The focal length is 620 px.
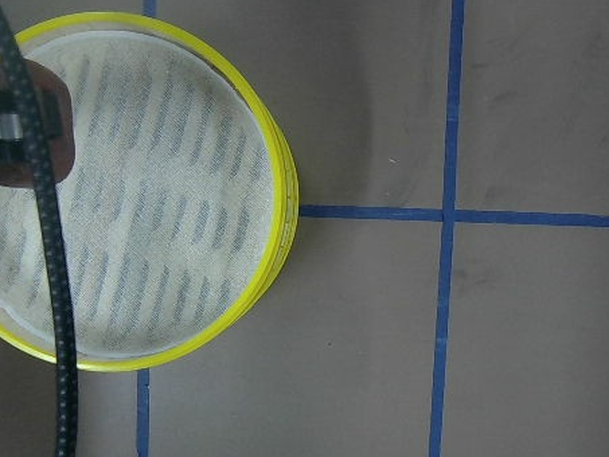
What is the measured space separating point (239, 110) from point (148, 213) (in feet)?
0.302

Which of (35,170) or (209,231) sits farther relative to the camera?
(209,231)

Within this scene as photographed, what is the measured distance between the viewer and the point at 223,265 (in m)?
0.423

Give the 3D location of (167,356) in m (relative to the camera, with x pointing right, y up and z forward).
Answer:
(-0.087, -0.082, 0.398)

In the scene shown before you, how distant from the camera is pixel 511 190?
0.495 meters

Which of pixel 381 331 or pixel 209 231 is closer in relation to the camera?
pixel 209 231

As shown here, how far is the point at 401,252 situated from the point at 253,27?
213mm

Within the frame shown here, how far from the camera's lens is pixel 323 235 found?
506 millimetres

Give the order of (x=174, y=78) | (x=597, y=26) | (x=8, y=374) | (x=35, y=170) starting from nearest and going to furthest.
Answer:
(x=35, y=170) < (x=174, y=78) < (x=597, y=26) < (x=8, y=374)

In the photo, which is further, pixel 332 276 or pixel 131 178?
pixel 332 276

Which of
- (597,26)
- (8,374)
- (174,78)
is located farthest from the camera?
(8,374)

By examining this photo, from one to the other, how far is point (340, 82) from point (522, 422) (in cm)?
31.8

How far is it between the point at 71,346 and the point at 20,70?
0.116 meters

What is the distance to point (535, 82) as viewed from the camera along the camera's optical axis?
0.490 metres

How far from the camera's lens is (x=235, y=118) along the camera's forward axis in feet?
1.362

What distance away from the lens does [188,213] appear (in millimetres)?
425

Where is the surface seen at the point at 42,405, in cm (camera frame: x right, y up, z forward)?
(-21.7, -14.7, 52.6)

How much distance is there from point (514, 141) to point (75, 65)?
1.070 feet

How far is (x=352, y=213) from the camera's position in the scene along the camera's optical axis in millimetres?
504

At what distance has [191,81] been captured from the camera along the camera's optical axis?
1.358 ft

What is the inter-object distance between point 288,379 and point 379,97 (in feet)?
0.794

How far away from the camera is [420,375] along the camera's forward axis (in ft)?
1.660

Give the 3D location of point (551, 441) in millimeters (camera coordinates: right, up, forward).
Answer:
(208, -180, 502)
